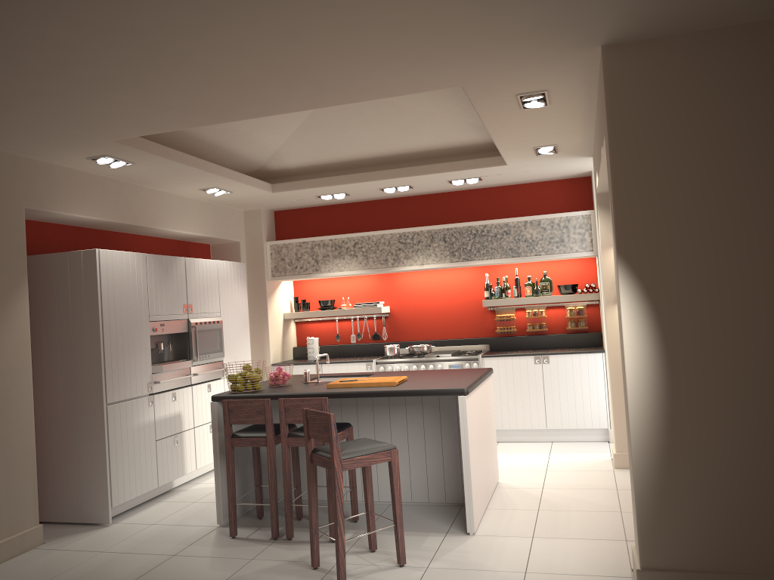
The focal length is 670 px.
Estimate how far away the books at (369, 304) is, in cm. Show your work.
Edges: (354, 305), (383, 303)
True span: about 38.9 cm
Span in the image = sqrt((383 - 354)^2 + (305 - 303)^2) = 29 px
Distance from the camera = focal length * true span / span in the image = 670 * 38.9 / 29 = 898.7 cm
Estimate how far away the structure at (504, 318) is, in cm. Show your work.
Edges: (506, 307), (505, 333)
True span: about 33.5 cm
Span in the image = sqrt((506 - 505)^2 + (333 - 307)^2) = 26 px
Distance from the camera = focal length * true span / span in the image = 670 * 33.5 / 26 = 863.3 cm
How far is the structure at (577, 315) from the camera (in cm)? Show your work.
Edges: (572, 304), (572, 331)
True span: about 32.9 cm
Span in the image = 331 - 304 = 27 px
Distance from the camera = focal length * true span / span in the image = 670 * 32.9 / 27 = 816.4 cm
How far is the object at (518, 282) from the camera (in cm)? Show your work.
Edges: (515, 267), (518, 297)
True span: about 37.0 cm
Span in the image = sqrt((518 - 515)^2 + (297 - 267)^2) = 30 px
Distance from the camera = focal length * true span / span in the image = 670 * 37.0 / 30 = 826.3 cm
